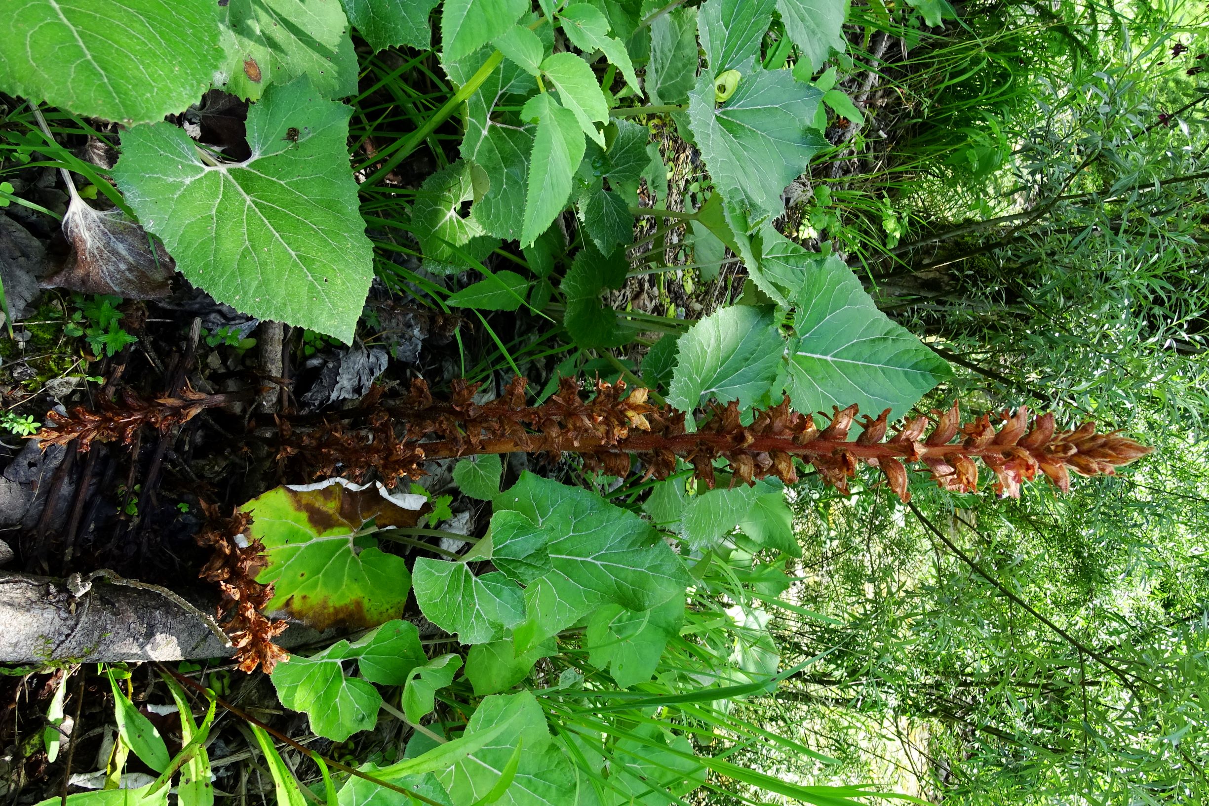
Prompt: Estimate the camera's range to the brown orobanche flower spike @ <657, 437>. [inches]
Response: 17.9 inches.

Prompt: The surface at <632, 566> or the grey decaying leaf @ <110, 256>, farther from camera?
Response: The surface at <632, 566>.

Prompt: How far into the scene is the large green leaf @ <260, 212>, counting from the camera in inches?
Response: 16.8 inches.

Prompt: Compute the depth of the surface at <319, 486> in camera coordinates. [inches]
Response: 21.0 inches.

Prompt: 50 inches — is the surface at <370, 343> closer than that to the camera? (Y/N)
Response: Y.

